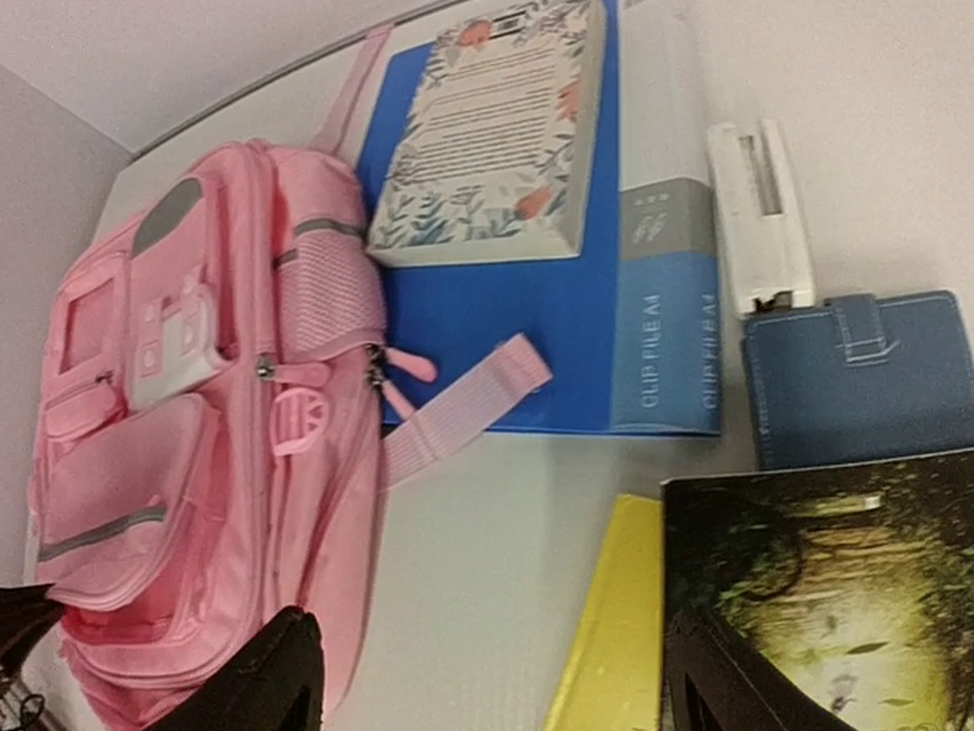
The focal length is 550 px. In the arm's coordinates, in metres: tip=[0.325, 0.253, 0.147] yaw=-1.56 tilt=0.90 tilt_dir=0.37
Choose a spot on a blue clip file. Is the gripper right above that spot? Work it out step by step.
Blue clip file: pixel (649, 292)
Spot straight below the gripper: (638, 587)
Error right in the picture ≈ 0.014 m
Error up in the picture ≈ 0.132 m
Picture right, in the arm's axes = (cos(yaw), sin(yaw)) = (cos(-1.56), sin(-1.56)) = (0.011, -1.000)
Picture up, in the arm's axes = (-sin(yaw), cos(yaw)) = (1.000, 0.011)
Move = error right × picture right + error up × picture up = 0.014 × (0.011, -1.000) + 0.132 × (1.000, 0.011) = (0.132, -0.013) m
New position = tip + move = (0.325, 0.253) + (0.132, -0.013) = (0.457, 0.240) m
Distance to move = √(0.132² + (-0.013)²) = 0.133 m
Lined up (within 0.02 m)? 0.133 ≥ 0.02, so no
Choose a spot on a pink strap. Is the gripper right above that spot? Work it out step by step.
Pink strap: pixel (465, 401)
Spot straight below the gripper: (638, 587)
Error right in the picture ≈ -0.083 m
Error up in the picture ≈ 0.092 m
Picture right, in the arm's axes = (cos(yaw), sin(yaw)) = (cos(-1.56), sin(-1.56)) = (0.011, -1.000)
Picture up, in the arm's axes = (-sin(yaw), cos(yaw)) = (1.000, 0.011)
Move = error right × picture right + error up × picture up = -0.083 × (0.011, -1.000) + 0.092 × (1.000, 0.011) = (0.091, 0.084) m
New position = tip + move = (0.325, 0.253) + (0.091, 0.084) = (0.416, 0.337) m
Distance to move = √(0.091² + 0.084²) = 0.124 m
Lined up (within 0.02 m)? 0.124 ≥ 0.02, so no
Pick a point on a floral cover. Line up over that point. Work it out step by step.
Floral cover: pixel (489, 122)
Spot straight below the gripper: (638, 587)
Error right in the picture ≈ -0.061 m
Error up in the picture ≈ 0.255 m
Picture right, in the arm's axes = (cos(yaw), sin(yaw)) = (cos(-1.56), sin(-1.56)) = (0.011, -1.000)
Picture up, in the arm's axes = (-sin(yaw), cos(yaw)) = (1.000, 0.011)
Move = error right × picture right + error up × picture up = -0.061 × (0.011, -1.000) + 0.255 × (1.000, 0.011) = (0.254, 0.064) m
New position = tip + move = (0.325, 0.253) + (0.254, 0.064) = (0.579, 0.317) m
Distance to move = √(0.254² + 0.064²) = 0.262 m
Lined up to begin with (within 0.02 m)? 0.262 ≥ 0.02, so no
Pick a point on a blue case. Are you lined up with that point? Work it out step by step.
Blue case: pixel (865, 375)
Spot straight below the gripper: (638, 587)
Error right in the picture ≈ 0.105 m
Error up in the picture ≈ 0.076 m
Picture right, in the arm's axes = (cos(yaw), sin(yaw)) = (cos(-1.56), sin(-1.56)) = (0.011, -1.000)
Picture up, in the arm's axes = (-sin(yaw), cos(yaw)) = (1.000, 0.011)
Move = error right × picture right + error up × picture up = 0.105 × (0.011, -1.000) + 0.076 × (1.000, 0.011) = (0.077, -0.104) m
New position = tip + move = (0.325, 0.253) + (0.077, -0.104) = (0.402, 0.149) m
Distance to move = √(0.077² + (-0.104)²) = 0.129 m
Lined up (within 0.02 m)? 0.129 ≥ 0.02, so no
